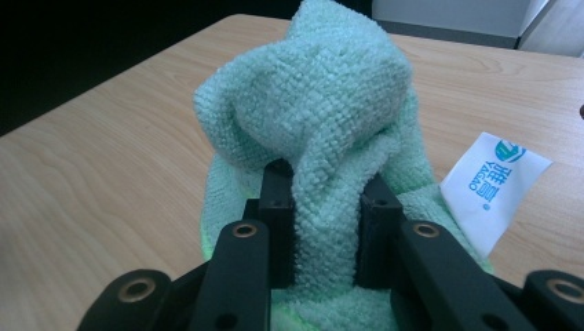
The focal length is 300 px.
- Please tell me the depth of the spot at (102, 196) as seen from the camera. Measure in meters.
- Around 0.265m.
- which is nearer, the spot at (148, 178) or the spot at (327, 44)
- It looks like the spot at (327, 44) is nearer.
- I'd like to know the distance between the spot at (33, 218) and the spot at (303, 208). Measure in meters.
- It comes to 0.296m.
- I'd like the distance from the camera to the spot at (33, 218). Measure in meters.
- It's 0.261m away.
